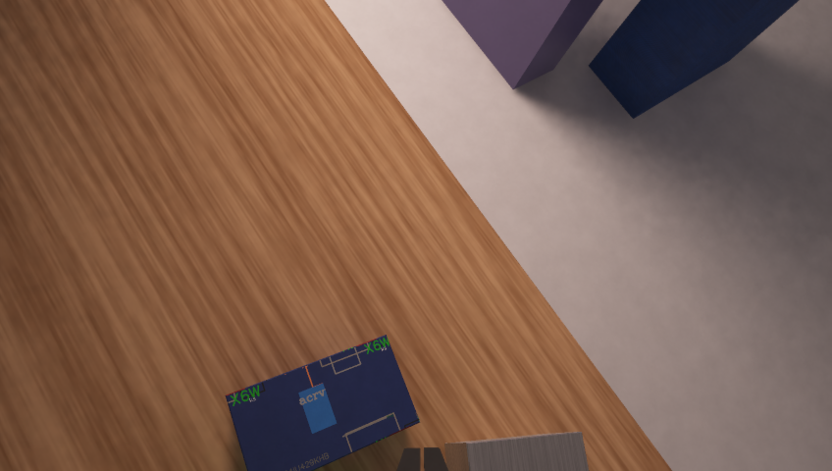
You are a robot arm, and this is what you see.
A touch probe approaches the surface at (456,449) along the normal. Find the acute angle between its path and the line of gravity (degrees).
90
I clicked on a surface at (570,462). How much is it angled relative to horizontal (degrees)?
0
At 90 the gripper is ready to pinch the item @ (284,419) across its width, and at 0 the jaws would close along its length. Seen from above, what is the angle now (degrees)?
22
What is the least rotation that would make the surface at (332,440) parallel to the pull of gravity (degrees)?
90
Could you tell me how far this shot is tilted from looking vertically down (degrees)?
26
